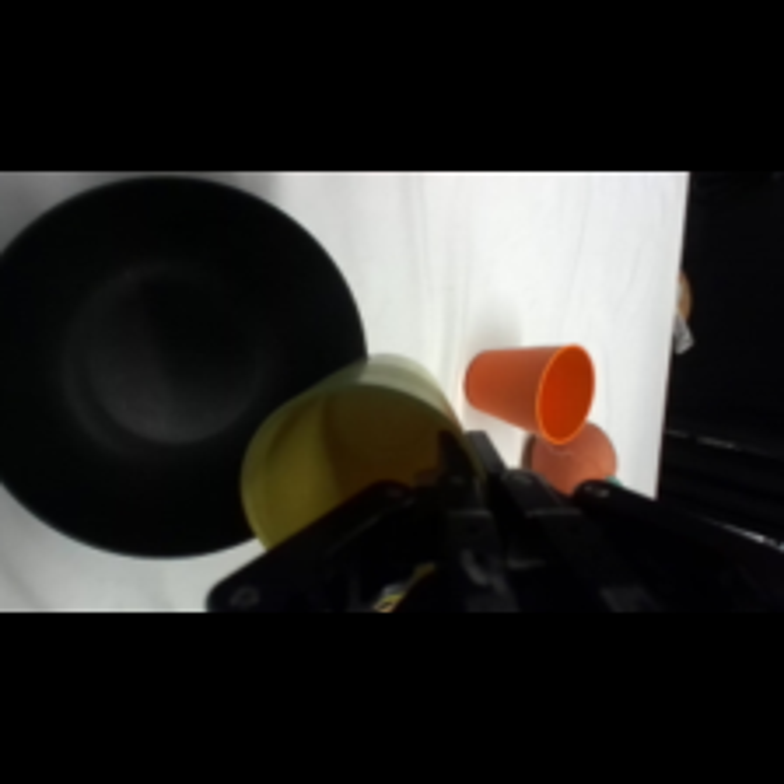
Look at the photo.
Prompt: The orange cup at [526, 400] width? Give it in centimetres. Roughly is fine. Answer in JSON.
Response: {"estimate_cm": 6}

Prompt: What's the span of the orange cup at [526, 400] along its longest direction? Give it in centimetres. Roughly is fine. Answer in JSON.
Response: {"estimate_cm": 12}

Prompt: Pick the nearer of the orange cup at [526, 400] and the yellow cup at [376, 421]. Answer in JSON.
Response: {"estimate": "yellow cup"}

